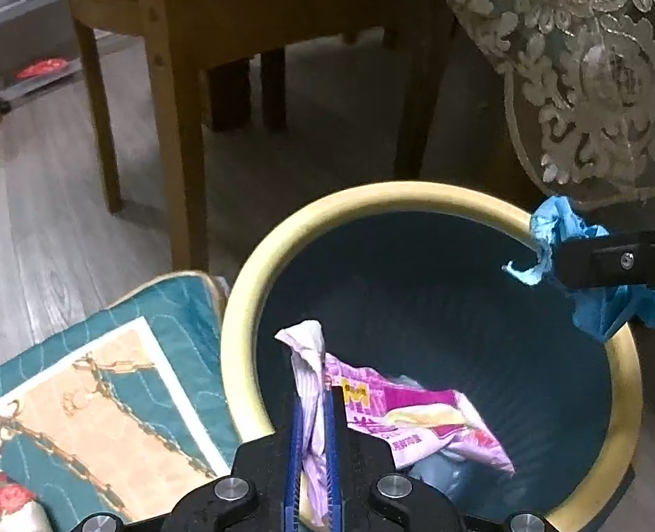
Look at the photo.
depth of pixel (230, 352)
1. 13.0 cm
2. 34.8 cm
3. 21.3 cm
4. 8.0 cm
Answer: 3
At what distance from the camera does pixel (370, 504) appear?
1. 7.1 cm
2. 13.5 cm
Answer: 1
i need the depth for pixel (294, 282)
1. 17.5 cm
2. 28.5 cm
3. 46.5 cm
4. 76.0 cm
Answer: 2
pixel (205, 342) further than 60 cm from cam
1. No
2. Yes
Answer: 1
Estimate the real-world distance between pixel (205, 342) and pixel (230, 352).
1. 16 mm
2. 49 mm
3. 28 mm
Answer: 2
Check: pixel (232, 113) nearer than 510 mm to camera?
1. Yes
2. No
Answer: 2
